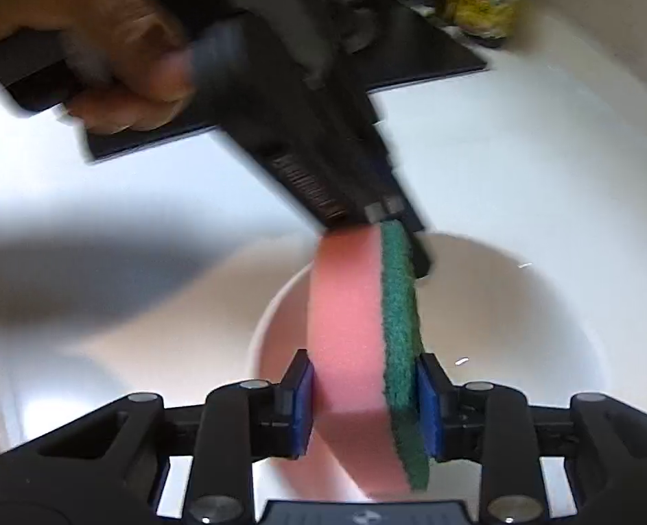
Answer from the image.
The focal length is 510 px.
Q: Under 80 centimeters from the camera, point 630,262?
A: Yes.
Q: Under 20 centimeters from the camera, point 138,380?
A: No.
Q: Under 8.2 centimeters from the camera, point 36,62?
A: No.
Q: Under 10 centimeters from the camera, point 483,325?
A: No.
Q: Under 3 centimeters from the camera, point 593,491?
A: No.
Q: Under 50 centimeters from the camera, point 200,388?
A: Yes.
